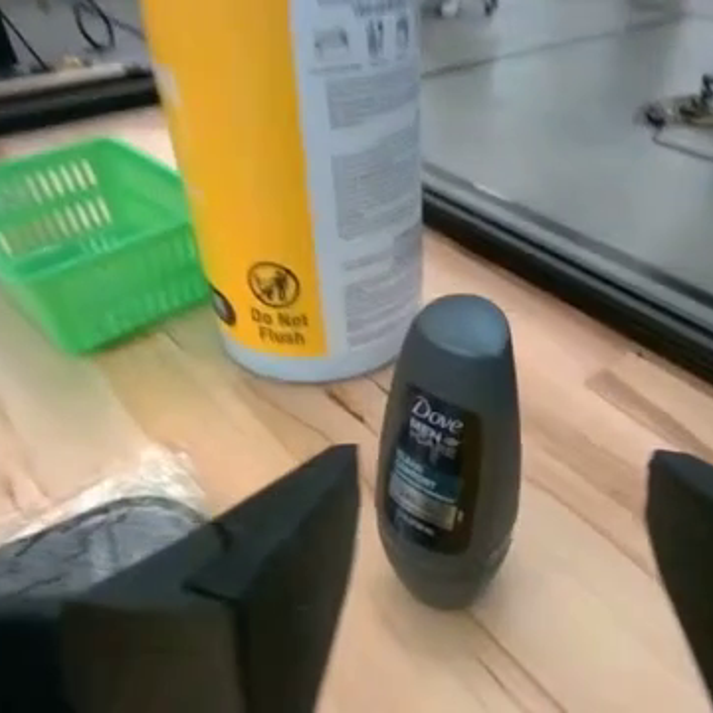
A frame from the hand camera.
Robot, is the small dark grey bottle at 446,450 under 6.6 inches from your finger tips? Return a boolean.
True

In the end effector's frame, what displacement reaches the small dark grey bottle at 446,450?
Left by 0.4 inches, then down by 1.3 inches, then forward by 2.6 inches

